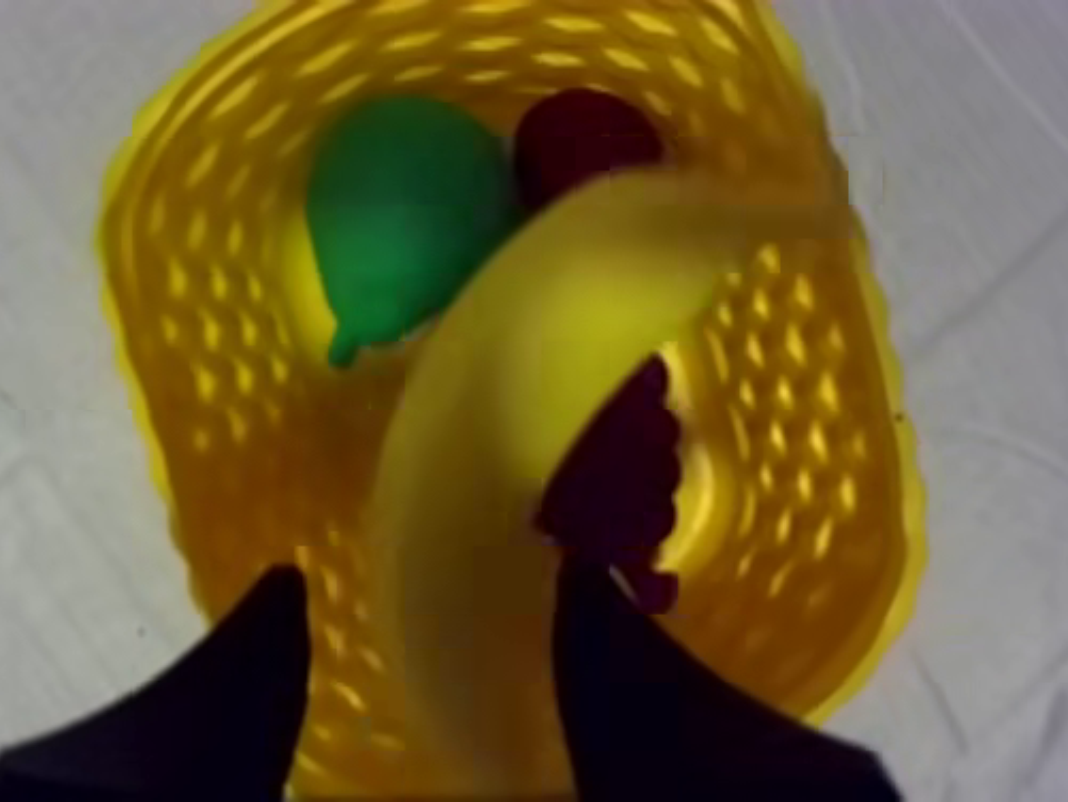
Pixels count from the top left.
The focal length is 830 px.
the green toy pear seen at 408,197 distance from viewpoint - 22.5 centimeters
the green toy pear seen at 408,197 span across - 6.0 centimeters
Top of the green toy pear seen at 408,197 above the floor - 6.0 centimeters
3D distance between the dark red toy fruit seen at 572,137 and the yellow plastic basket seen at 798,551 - 14.3 centimeters
